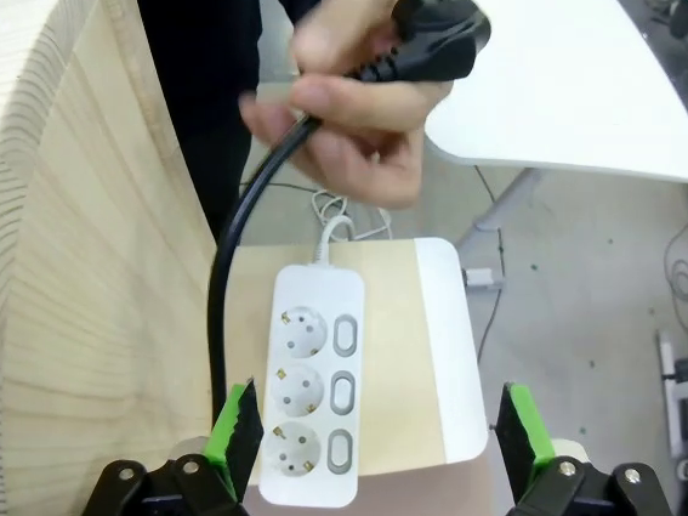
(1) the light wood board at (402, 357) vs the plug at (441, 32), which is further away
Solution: light wood board
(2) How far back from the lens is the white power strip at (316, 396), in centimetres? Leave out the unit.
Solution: 29.4
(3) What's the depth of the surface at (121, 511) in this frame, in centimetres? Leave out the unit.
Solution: 7.5
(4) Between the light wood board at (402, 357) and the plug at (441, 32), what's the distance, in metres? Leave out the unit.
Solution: 0.255
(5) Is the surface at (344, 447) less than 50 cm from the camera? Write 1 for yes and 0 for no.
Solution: 1
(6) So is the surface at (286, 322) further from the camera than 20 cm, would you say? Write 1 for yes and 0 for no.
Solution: 1
